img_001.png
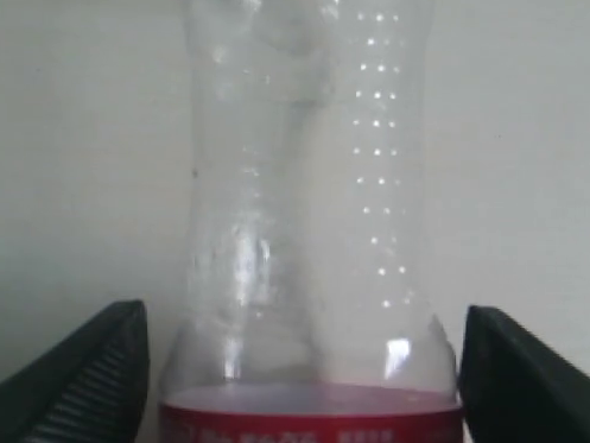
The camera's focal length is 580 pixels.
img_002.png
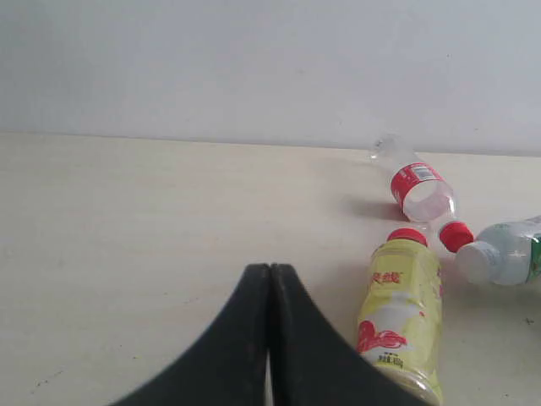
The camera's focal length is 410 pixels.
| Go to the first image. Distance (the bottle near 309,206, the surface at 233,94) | 42 mm |
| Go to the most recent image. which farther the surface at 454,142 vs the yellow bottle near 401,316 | the surface at 454,142 |
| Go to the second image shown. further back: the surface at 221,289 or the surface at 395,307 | the surface at 221,289 |
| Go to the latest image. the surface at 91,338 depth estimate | 335 mm |
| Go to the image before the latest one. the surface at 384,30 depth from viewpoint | 187 mm |
